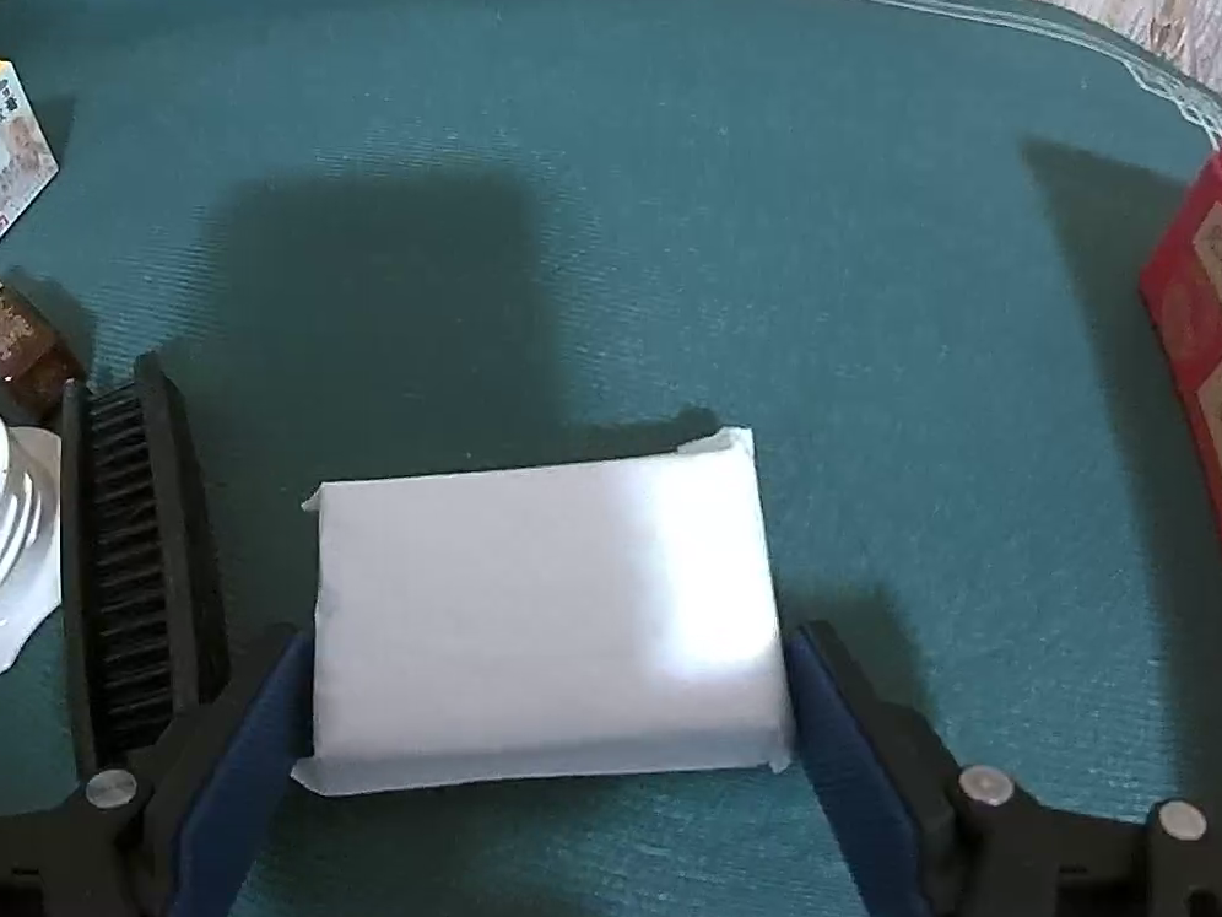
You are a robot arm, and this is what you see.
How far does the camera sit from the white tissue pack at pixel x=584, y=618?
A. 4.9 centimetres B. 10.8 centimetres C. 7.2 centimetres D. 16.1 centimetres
B.

